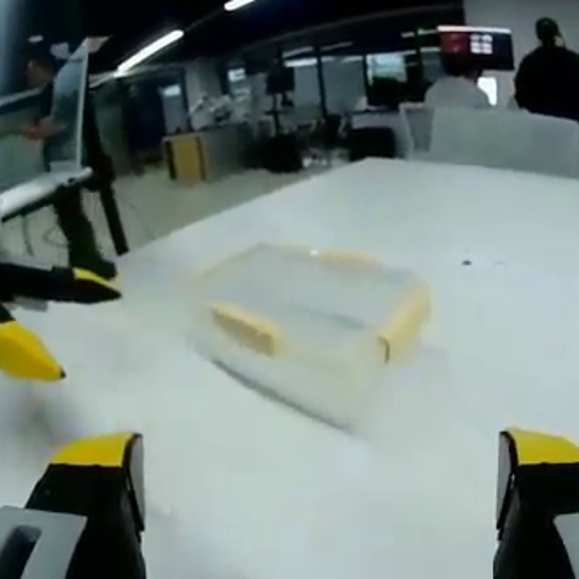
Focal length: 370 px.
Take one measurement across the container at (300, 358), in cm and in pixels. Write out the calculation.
True size ≈ 13.2 cm
Edge pixels: (267, 394), (333, 252)
Size in pixels = √((333 - 267)² + (394 - 252)²) = 157 px
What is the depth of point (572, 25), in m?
3.272
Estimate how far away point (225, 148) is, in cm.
461.9
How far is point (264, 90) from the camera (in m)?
4.625
